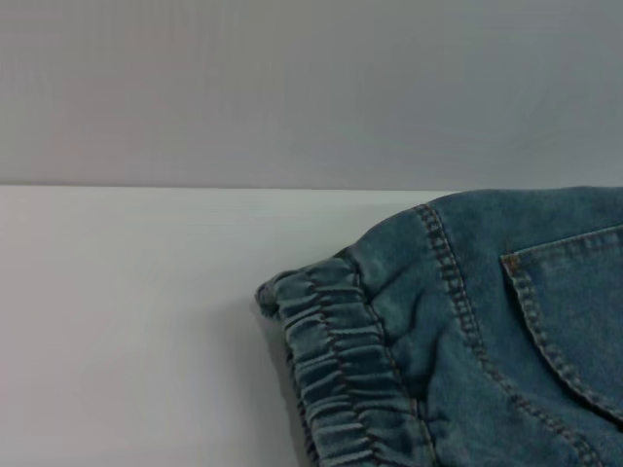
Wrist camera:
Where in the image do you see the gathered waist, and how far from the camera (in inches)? 336,370, 9 inches
